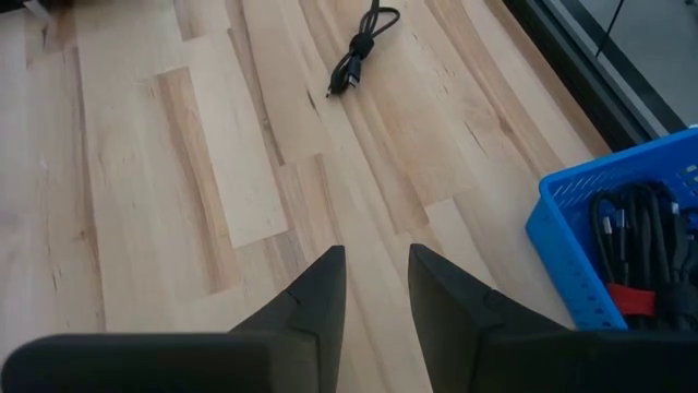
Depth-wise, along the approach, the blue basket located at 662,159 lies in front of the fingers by 11.4 centimetres.
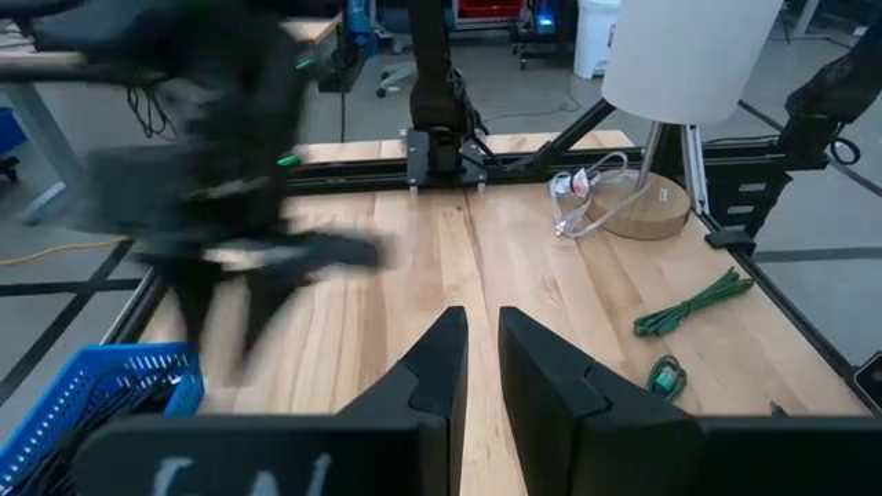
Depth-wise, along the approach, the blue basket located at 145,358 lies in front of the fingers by 25.6 centimetres.
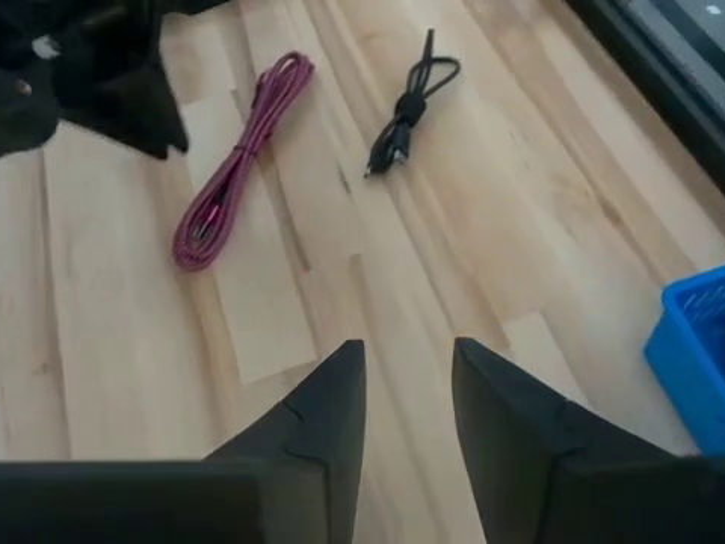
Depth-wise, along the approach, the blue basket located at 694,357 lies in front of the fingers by 7.4 centimetres.
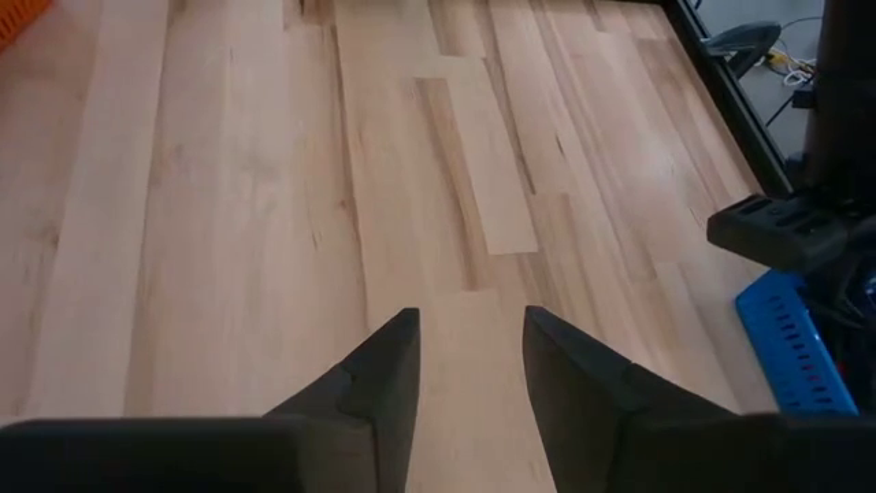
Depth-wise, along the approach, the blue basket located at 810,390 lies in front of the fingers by 14.7 centimetres.
